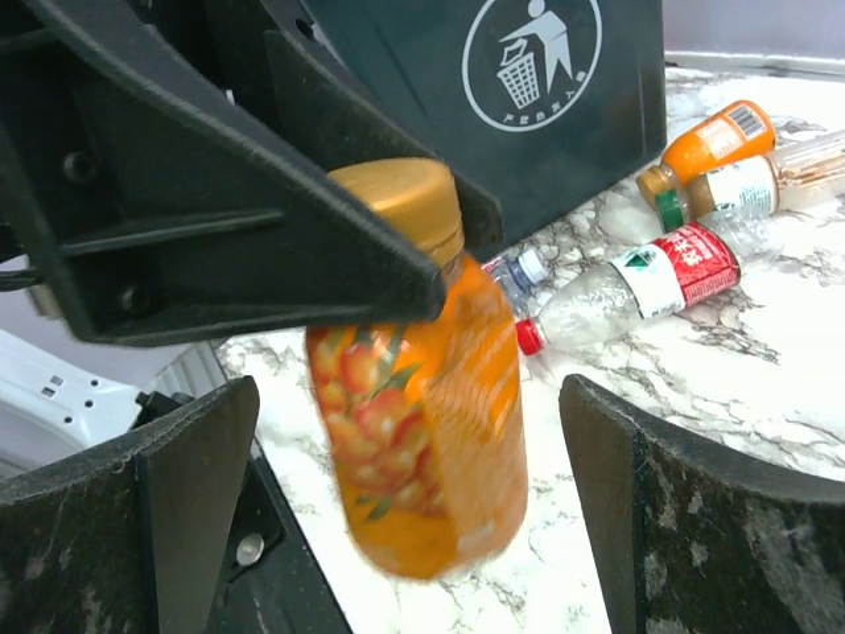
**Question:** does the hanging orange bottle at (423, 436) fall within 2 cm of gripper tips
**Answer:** no

